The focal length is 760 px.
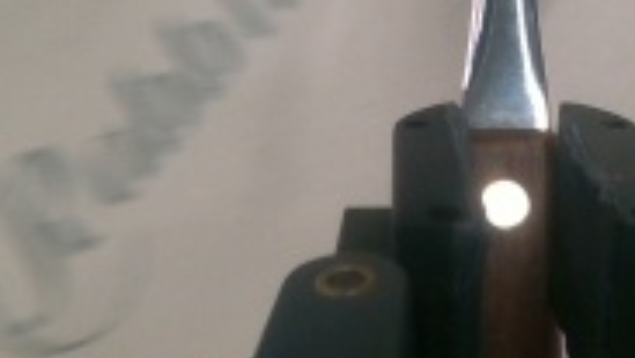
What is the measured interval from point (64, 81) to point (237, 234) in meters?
0.043

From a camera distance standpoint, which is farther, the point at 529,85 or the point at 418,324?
the point at 529,85

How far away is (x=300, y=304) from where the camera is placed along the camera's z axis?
0.253ft

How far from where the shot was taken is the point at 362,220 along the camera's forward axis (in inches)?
3.87

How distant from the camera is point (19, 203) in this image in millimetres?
146

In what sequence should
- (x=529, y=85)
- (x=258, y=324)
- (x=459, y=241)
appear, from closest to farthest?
(x=459, y=241)
(x=529, y=85)
(x=258, y=324)

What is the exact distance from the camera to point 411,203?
0.087 metres

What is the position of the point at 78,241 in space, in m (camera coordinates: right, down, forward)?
(-0.042, 0.012, 0.144)

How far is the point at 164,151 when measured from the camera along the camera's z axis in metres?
0.148

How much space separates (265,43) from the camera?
5.99 inches

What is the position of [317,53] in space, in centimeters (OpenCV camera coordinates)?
(0.1, -2.4, 15.1)

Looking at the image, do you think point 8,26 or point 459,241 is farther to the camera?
point 8,26

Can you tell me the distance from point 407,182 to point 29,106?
0.087 meters

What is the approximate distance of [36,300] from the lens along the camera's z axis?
14.2cm

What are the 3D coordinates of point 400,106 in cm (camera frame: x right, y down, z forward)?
(1.7, -1.4, 14.8)

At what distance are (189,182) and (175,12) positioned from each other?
3.4cm

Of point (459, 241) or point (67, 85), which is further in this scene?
point (67, 85)

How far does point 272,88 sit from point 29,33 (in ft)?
0.149

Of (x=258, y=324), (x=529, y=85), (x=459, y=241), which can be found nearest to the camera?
(x=459, y=241)

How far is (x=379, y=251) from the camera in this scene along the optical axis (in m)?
0.091

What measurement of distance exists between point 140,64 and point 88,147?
1.8 centimetres

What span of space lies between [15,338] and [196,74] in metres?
0.057

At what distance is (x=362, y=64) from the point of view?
0.150 m
